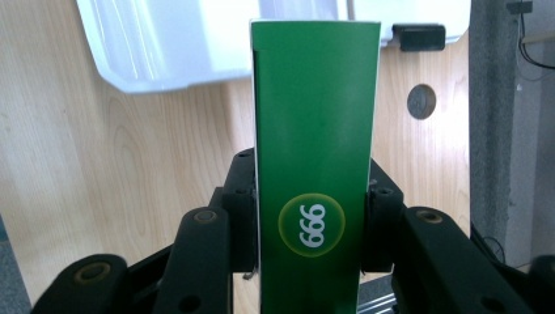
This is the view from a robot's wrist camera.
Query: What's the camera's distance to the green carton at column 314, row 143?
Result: 73 mm.
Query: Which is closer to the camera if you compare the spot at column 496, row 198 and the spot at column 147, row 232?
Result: The spot at column 147, row 232.
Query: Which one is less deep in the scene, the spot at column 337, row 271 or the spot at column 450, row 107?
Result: The spot at column 337, row 271.
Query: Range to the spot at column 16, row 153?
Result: 280 mm.
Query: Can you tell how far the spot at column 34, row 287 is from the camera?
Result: 302 mm.
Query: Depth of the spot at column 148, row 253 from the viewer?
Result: 328 mm.
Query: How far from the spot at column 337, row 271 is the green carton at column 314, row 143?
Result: 39 mm.
